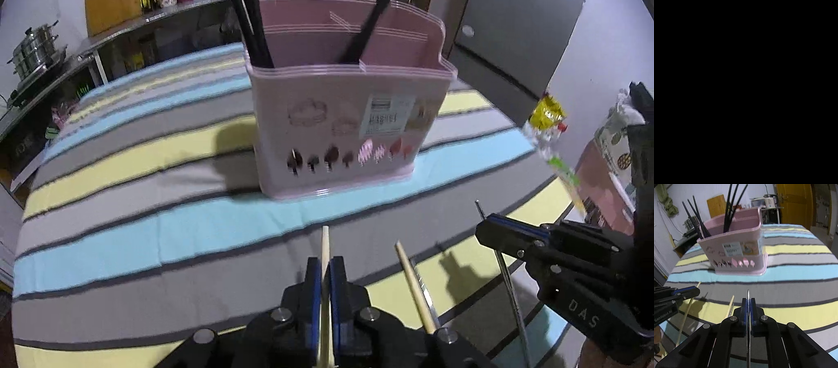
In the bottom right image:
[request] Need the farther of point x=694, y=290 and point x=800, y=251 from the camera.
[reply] point x=800, y=251
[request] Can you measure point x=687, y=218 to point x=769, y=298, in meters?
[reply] roughly 1.820m
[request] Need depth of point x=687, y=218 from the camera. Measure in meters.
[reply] roughly 1.055m
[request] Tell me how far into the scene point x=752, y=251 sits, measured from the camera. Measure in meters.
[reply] roughly 0.159m
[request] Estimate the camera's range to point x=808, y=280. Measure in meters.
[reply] roughly 0.154m
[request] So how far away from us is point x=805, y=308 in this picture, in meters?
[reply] roughly 0.123m
